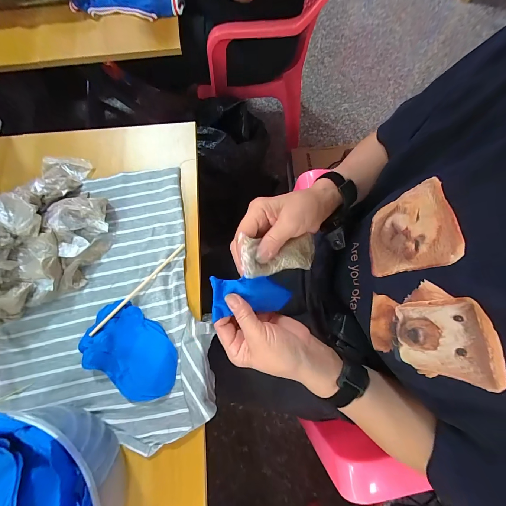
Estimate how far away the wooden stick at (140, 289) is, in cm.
36.2
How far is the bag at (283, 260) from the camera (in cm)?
30.5
